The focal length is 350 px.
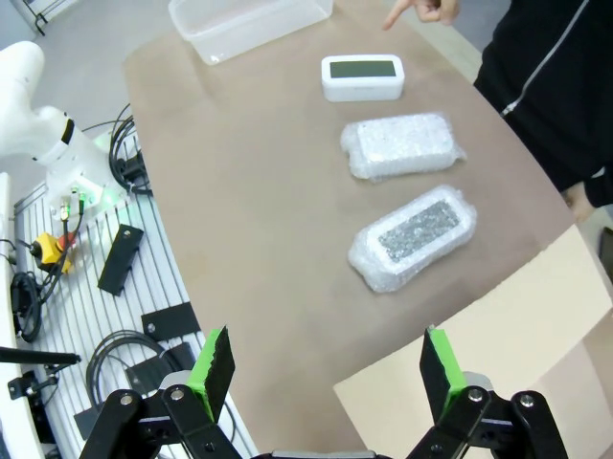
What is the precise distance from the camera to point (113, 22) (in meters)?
2.23

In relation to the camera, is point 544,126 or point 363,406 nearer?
point 363,406

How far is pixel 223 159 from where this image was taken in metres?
0.55

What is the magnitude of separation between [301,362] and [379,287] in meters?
0.14

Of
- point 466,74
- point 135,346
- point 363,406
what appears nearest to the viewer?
point 363,406

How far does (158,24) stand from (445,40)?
2.01m

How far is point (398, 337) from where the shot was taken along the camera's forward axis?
43.2 cm

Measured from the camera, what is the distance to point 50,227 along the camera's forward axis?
2.368ft

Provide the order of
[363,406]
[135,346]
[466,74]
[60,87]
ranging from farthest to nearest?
1. [60,87]
2. [466,74]
3. [135,346]
4. [363,406]

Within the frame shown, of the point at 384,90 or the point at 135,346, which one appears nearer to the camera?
the point at 384,90

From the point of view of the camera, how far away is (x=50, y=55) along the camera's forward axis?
88.22 inches

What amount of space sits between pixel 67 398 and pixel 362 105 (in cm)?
85.5

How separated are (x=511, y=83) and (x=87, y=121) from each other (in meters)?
2.26

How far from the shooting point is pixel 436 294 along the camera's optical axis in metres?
0.45

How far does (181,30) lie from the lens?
21.22 inches

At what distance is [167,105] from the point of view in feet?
2.00

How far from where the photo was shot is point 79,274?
26.51 inches

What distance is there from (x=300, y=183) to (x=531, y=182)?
37.8 centimetres

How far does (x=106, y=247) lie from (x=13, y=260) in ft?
1.08

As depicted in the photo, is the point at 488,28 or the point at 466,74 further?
the point at 488,28

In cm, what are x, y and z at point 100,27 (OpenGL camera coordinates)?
(-180.3, 183.2, -224.7)

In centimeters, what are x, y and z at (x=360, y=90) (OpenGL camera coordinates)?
(8.9, 24.2, -53.5)

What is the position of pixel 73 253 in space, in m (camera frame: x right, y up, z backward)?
(-0.551, -0.040, -0.691)
